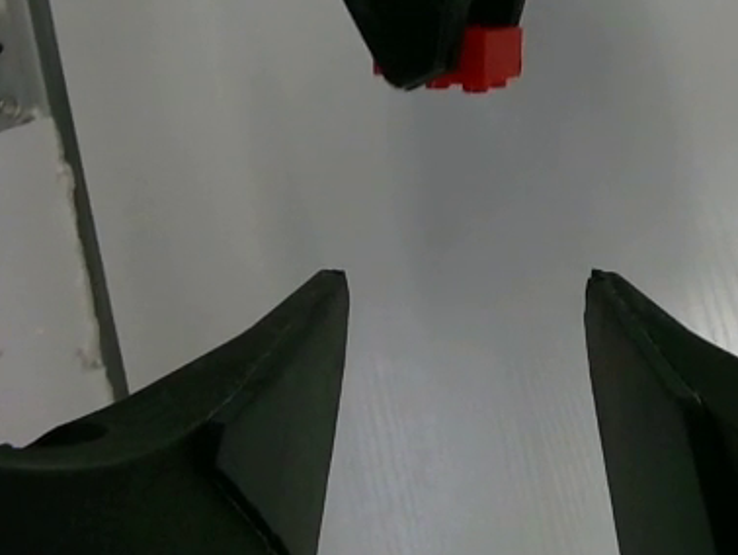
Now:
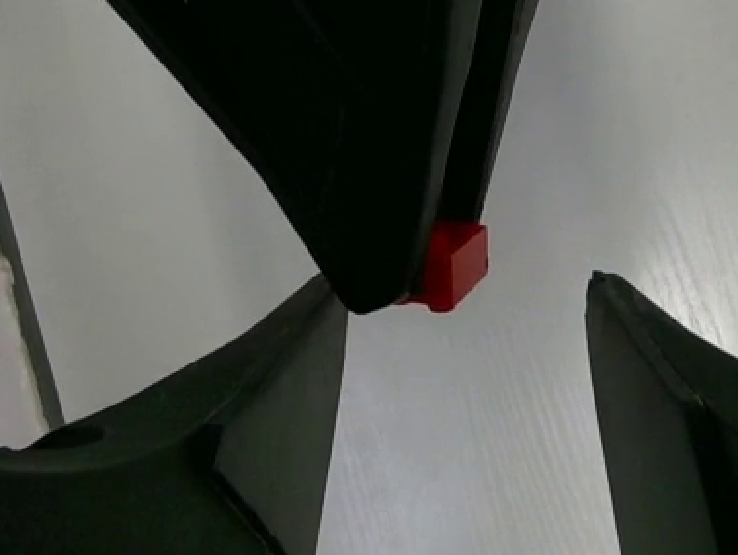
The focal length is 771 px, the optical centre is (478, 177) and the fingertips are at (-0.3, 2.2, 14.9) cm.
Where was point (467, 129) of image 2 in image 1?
out of view
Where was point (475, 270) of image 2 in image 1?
[509, 66]
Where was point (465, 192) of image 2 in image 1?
[501, 0]
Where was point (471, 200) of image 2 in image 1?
[507, 8]
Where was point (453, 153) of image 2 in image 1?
out of view
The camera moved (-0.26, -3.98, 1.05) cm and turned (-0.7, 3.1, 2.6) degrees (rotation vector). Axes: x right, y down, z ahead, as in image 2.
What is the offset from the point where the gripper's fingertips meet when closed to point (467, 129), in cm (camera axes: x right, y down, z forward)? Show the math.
Match in image 1: out of view, so can't triangulate
Depth ≈ 13.0 cm
Right of the camera = (x − centre x) × depth ÷ focal length = (467 − 478) × 13.0 ÷ 771 = -0.2 cm
Down from the camera = (y − centre y) × depth ÷ focal length = (129 − 177) × 13.0 ÷ 771 = -0.8 cm
Offset = (right, down, depth) − fingertips = (-0.2, -0.8, 13.0) − (-0.3, 2.2, 14.9) = (0.1, -3.0, -1.9) cm
Between the fingers? no
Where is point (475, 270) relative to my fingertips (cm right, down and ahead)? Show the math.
Match in image 1: (509, 66)
Lens distortion: small
With the camera's turn undone = (509, 66) rotated by (0.7, -3.1, -2.6) degrees = (462, 56)
Shift in y = 56 − 270 = -214 px
Pixels from centre = 56 − 177 = -121 px
Depth = (focal length × move down − pixels from centre × move ahead) ÷ shift = (771 × (-3.98) − (-121) × 1.05) ÷ (-214) = (-3068.58 − (-127.05)) ÷ (-214) = -2941.53 ÷ (-214) = 13.7 cm
Right of the camera = (x − centre x) × depth ÷ focal length = (475 − 478) × 13.7 ÷ 771 = -0.1 cm
Down from the camera = (y − centre y) × depth ÷ focal length = (270 − 177) × 13.7 ÷ 771 = 1.7 cm
Offset = (right, down, depth) − fingertips = (-0.1, 1.7, 13.7) − (-0.3, 2.2, 14.9) = (0.2, -0.5, -1.2) cm
Between the fingers? maybe
